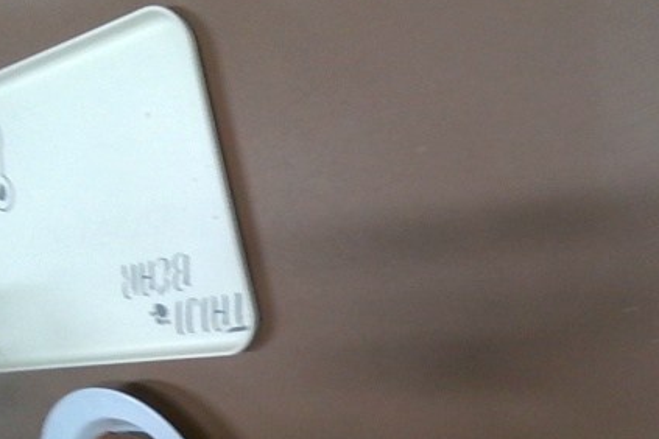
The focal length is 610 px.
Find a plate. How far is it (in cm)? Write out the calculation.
Position in the image: (69, 170)
Edge pixels: (41, 54), (112, 363)
Apparent size = √((112 − 41)² + (363 − 54)²) = 317 px
Actual size ≈ 27.3 cm
Distance from the camera = focal length × actual size / apparent size = 610 × 27.3 / 317 = 52.5 cm
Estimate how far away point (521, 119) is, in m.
0.358
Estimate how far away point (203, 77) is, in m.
0.442
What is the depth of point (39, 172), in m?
0.536
